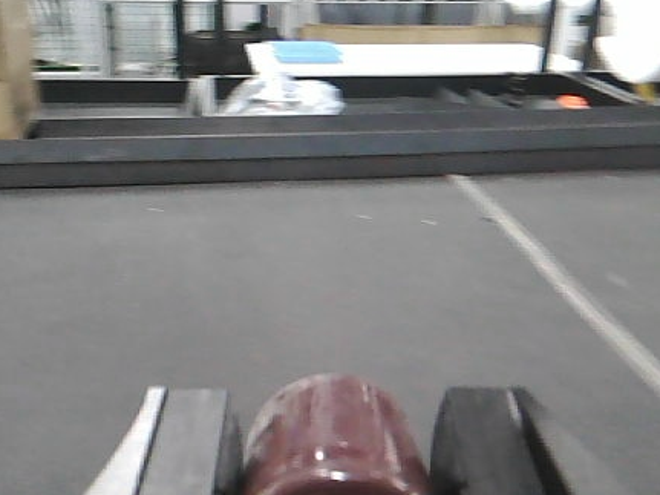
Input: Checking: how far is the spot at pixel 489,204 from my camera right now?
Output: Roughly 1.105m
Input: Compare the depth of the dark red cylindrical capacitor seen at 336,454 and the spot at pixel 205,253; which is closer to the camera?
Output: The dark red cylindrical capacitor seen at 336,454
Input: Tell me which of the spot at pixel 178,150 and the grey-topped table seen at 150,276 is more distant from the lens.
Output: The spot at pixel 178,150
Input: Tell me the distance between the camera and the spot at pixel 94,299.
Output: Roughly 0.827m
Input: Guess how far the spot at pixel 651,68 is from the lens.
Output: Roughly 1.637m
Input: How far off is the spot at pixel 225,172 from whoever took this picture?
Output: Roughly 1.152m
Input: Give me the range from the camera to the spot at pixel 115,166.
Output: Roughly 1.125m
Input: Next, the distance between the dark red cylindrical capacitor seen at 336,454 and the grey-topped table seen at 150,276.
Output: Roughly 0.808m
